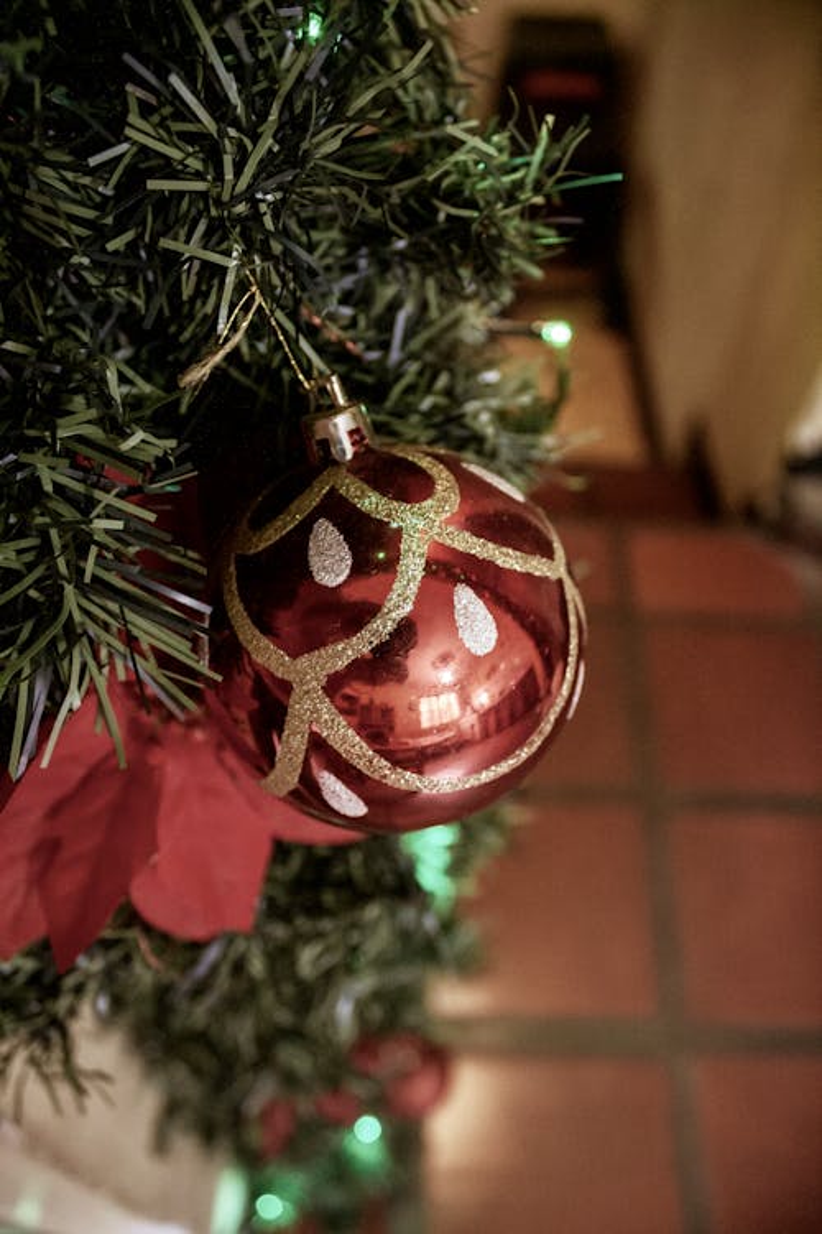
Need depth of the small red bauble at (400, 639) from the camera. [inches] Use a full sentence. The distance from the camera to the small red bauble at (400, 639) is 7 in.
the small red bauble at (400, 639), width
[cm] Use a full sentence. The small red bauble at (400, 639) is approximately 6 cm in width.
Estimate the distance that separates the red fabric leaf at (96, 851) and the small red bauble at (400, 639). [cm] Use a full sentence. The estimated distance from the small red bauble at (400, 639) to the red fabric leaf at (96, 851) is 8 cm.
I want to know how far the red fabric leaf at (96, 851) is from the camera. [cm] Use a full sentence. Measured from the camera, the red fabric leaf at (96, 851) is 22 cm away.
